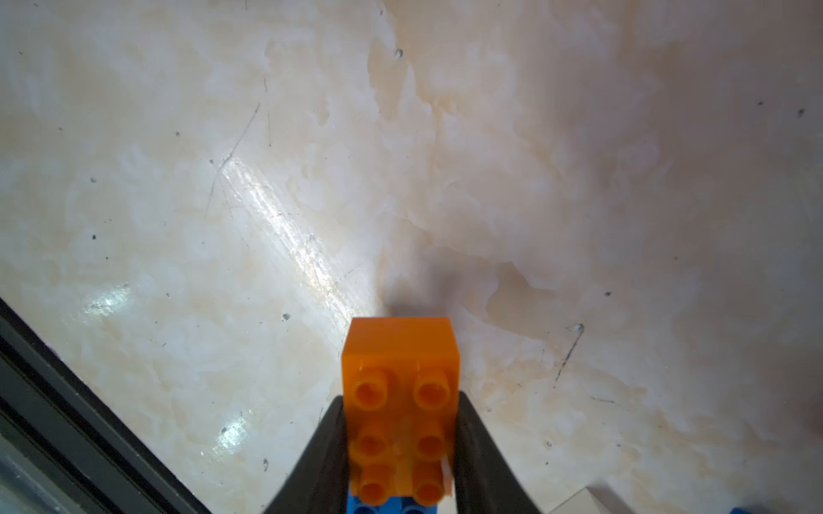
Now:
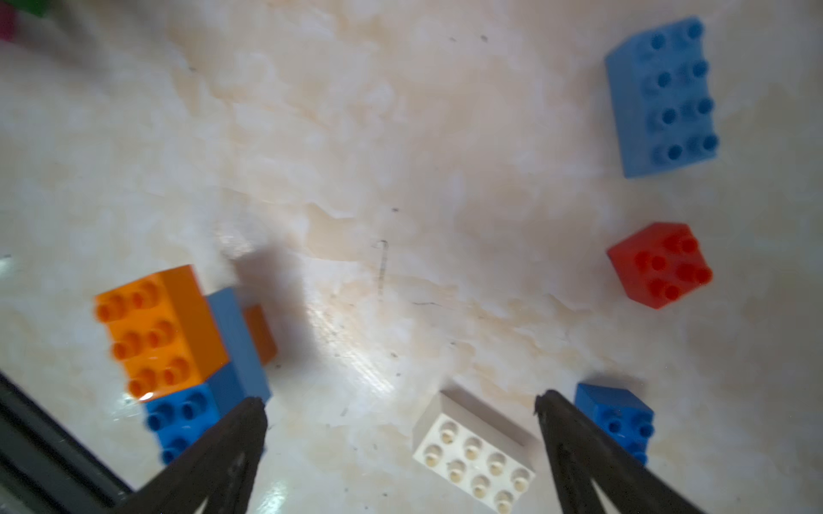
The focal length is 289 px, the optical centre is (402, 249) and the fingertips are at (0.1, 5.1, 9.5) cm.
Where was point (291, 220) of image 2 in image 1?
[478, 276]
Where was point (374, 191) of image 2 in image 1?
[590, 267]
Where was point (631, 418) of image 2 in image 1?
out of view
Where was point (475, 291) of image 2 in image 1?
[664, 400]
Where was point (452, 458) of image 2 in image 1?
out of view
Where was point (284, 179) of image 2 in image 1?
[484, 227]
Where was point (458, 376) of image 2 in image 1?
[611, 477]
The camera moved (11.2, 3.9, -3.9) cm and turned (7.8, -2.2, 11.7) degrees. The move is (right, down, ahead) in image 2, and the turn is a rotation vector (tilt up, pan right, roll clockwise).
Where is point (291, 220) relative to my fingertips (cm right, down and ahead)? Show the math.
Match in image 1: (478, 276)
Lens distortion: small
With the camera's turn undone = (478, 276) rotated by (-7.8, 2.2, -11.7) degrees = (500, 299)
Parallax in x = 500 - 291 = 209 px
Pixels from centre = 500 - 402 = 98 px
Depth = (focal length * move right - pixels from centre * move ahead) / parallax = (289 * 11.2 - 98 * (-3.9)) / 209 = (3236.8 - (-382.2)) / 209 = 3619 / 209 = 17.3 cm
Right of the camera = (x - centre x) * depth / focal length = (291 - 402) * 17.3 / 289 = -6.6 cm
Down from the camera = (y - centre y) * depth / focal length = (220 - 249) * 17.3 / 289 = -1.7 cm
Offset = (right, down, depth) - fingertips = (-6.6, -1.7, 17.3) - (0.1, 5.1, 9.5) = (-6.7, -6.8, 7.8) cm
Between the fingers? no
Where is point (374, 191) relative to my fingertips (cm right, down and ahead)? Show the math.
Match in image 1: (590, 267)
Lens distortion: small
With the camera's turn undone = (590, 267) rotated by (-7.8, 2.2, -11.7) degrees = (612, 266)
Parallax in x = 612 - 374 = 238 px
Pixels from centre = 612 - 402 = 210 px
Depth = (focal length * move right - pixels from centre * move ahead) / parallax = (289 * 11.2 - 210 * (-3.9)) / 238 = (3236.8 - (-819)) / 238 = 4055.8 / 238 = 17.0 cm
Right of the camera ~ -1.7 cm
Down from the camera ~ -3.2 cm
Offset = (right, down, depth) - fingertips = (-1.7, -3.2, 17.0) - (0.1, 5.1, 9.5) = (-1.8, -8.3, 7.5) cm
Between the fingers? no
